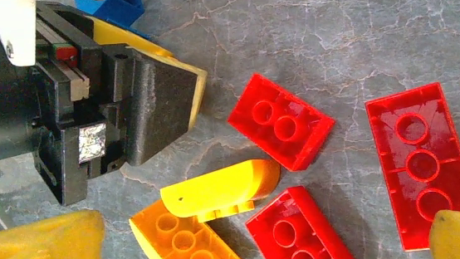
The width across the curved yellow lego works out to 0.025 m.
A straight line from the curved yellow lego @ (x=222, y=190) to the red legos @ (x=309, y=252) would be 0.052 m long.
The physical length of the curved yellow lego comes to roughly 0.064 m.
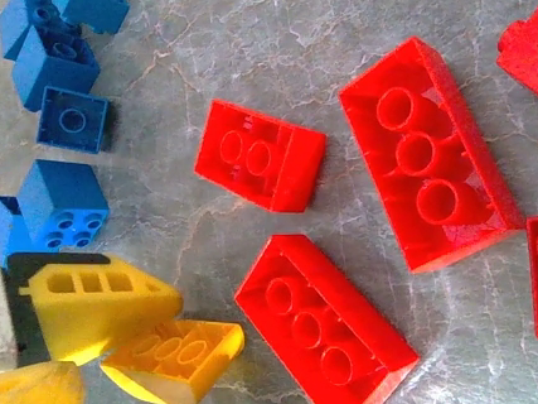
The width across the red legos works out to 0.035 m.
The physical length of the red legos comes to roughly 0.064 m.
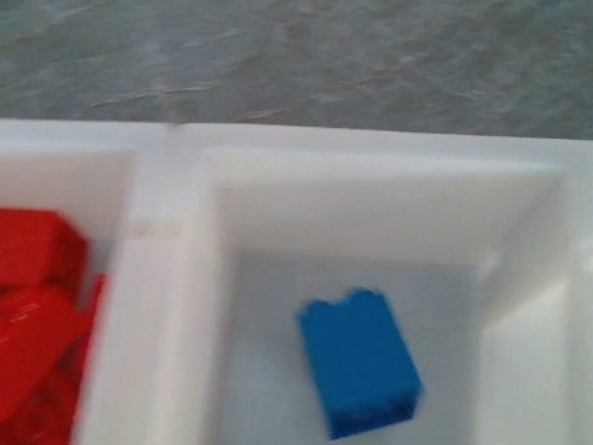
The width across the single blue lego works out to 0.033 m.
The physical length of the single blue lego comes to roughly 0.049 m.
